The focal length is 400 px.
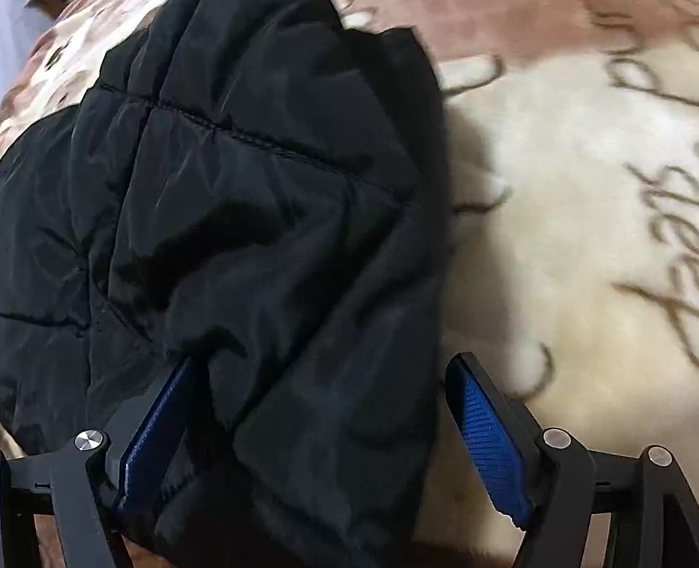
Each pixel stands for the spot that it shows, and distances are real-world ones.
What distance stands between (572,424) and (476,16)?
0.22m

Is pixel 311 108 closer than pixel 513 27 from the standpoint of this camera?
Yes

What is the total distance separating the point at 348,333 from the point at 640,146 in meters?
0.15

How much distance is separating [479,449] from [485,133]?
14.7 cm

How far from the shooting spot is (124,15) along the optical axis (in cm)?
52.1

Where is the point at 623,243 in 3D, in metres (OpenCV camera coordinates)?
(0.111, -0.014, 0.133)

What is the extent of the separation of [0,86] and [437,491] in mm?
2124

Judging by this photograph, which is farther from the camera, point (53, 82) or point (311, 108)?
point (53, 82)

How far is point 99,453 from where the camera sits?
0.07 m

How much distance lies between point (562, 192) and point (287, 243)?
122 mm

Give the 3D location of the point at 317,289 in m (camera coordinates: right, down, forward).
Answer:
(-0.008, 0.001, 0.105)

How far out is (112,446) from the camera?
2.81 inches

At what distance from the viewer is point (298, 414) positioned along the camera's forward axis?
0.346ft

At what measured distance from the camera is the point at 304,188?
105 mm

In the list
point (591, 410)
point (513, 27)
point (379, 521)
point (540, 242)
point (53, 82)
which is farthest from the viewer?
point (53, 82)

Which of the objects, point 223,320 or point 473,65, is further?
point 473,65

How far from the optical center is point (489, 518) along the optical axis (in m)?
0.13

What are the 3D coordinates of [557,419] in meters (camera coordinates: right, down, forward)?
(0.078, 0.051, 0.128)

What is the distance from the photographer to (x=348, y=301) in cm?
10.7

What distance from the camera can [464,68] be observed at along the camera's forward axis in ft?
0.63

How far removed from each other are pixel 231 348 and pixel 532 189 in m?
0.14

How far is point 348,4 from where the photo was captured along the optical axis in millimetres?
254

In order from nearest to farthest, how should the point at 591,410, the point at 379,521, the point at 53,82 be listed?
the point at 379,521
the point at 591,410
the point at 53,82
